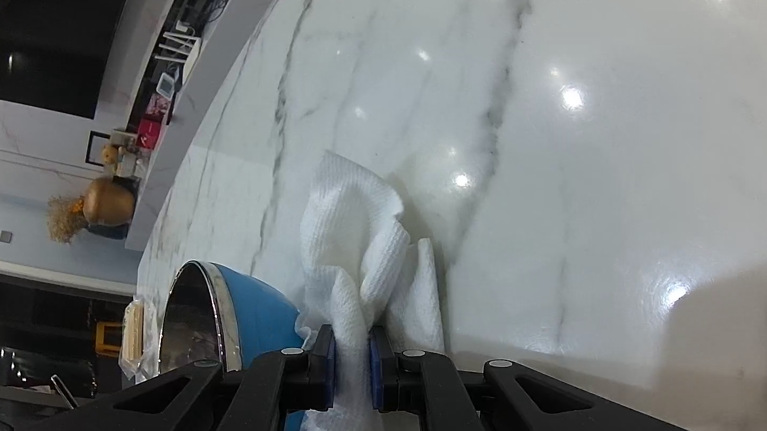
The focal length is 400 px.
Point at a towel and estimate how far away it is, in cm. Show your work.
Position in the image: (364, 270)
Edge pixels: (304, 297), (438, 297)
Size in the image = 438 − 304 = 134 px
Real size ≈ 4.8 cm
Distance from the camera = focal length × real size ÷ size in the image = 400 × 4.8 ÷ 134 = 14.3 cm
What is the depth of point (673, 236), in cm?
7.9
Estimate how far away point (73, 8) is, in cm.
110.5
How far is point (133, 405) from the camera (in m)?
0.067
